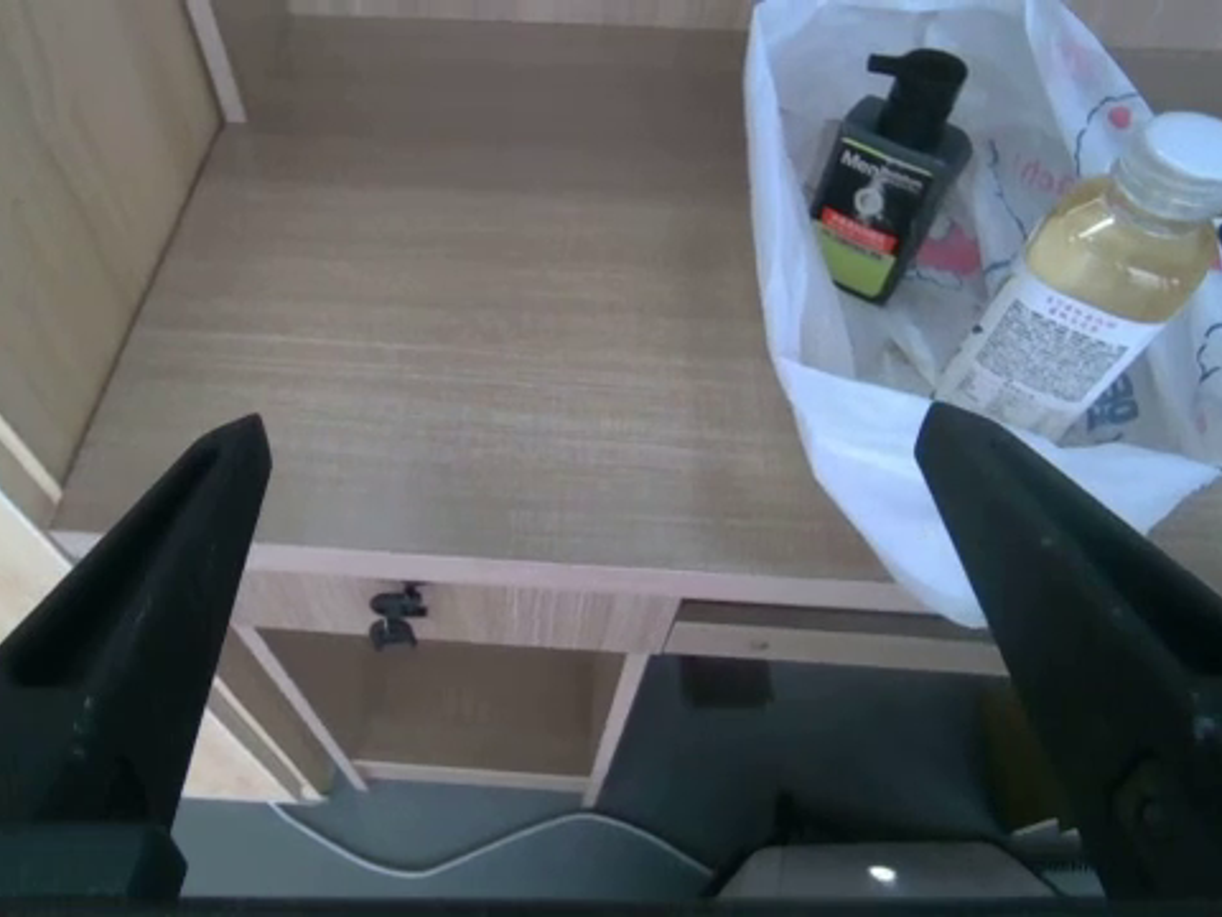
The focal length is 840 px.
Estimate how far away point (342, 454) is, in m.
0.419
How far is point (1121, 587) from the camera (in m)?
0.093
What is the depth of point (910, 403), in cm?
32.2
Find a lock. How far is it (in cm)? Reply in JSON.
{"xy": [395, 607], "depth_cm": 42.8}
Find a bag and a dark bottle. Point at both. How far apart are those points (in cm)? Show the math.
Bag: pixel (1052, 105), depth ≈ 44.1 cm
Dark bottle: pixel (899, 154), depth ≈ 40.9 cm
Offset across the image ≈ 10.5 cm
Depth offset = 44.1 − 40.9 = 3.2 cm
Distance = √(offset across the image² + depth offset²) = √(10.5² + 3.2²) = 11.0 cm
